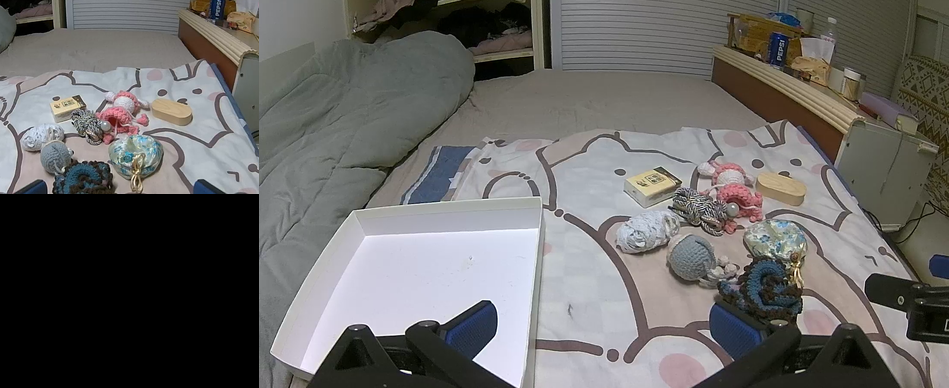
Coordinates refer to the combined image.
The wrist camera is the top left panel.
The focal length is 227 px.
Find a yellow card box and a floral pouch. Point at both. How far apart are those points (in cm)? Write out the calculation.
Yellow card box: pixel (67, 108), depth ≈ 47.1 cm
Floral pouch: pixel (136, 155), depth ≈ 35.8 cm
Difference in the image plane ≈ 16.2 cm
Depth difference = 47.1 - 35.8 = 11.3 cm
Straight-line distance = √(difference in the image plane² + depth difference²) = √(16.2² + 11.3²) = 19.8 cm
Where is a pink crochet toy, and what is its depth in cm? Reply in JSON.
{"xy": [123, 112], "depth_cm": 41.7}
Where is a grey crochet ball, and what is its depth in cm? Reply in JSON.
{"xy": [55, 156], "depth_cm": 33.4}
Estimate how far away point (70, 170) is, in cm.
28.8
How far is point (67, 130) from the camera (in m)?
0.45
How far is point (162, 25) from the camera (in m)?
1.12
